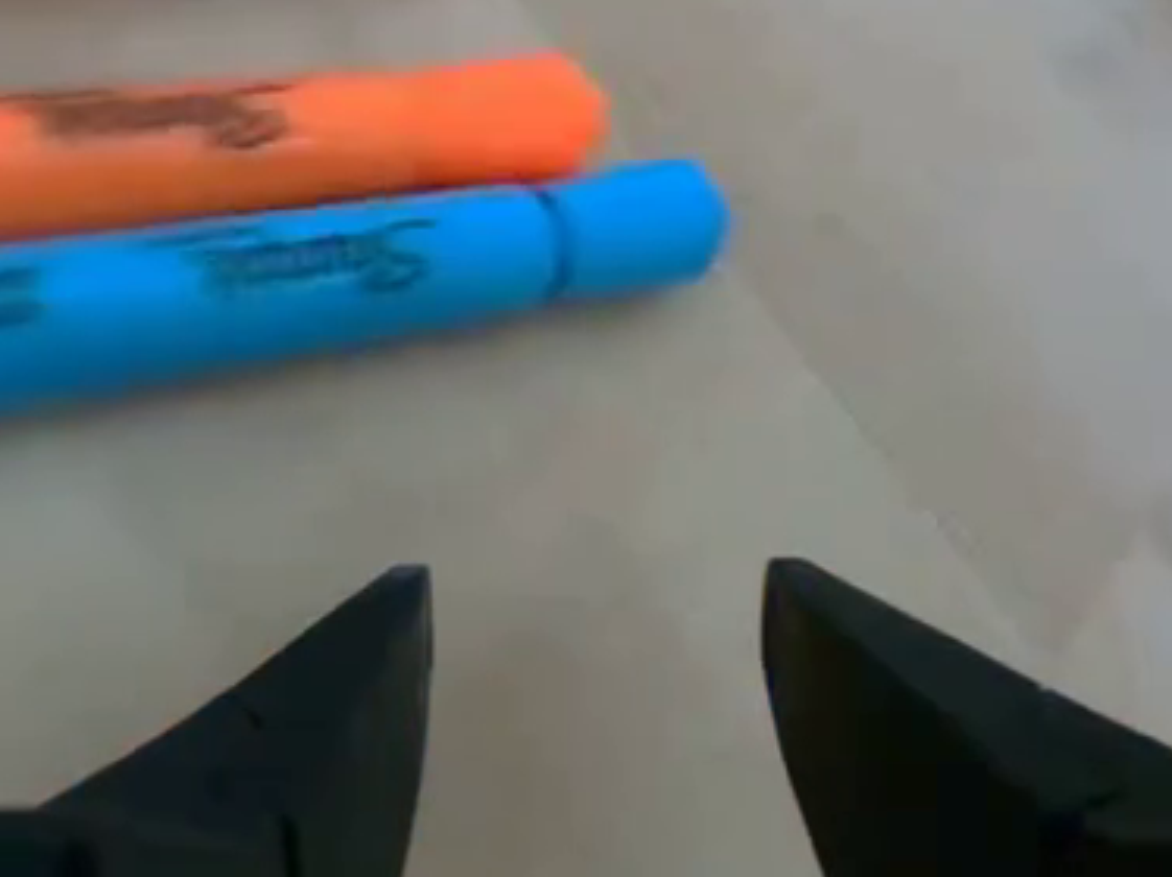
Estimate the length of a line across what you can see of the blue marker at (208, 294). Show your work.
True span ~ 1.6 cm
Opposite edges: (199, 222), (218, 368)
Span in the image = sqrt((218 - 199)**2 + (368 - 222)**2) = 147 px
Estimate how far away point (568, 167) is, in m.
0.134
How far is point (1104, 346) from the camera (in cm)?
17.4
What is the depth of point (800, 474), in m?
0.148
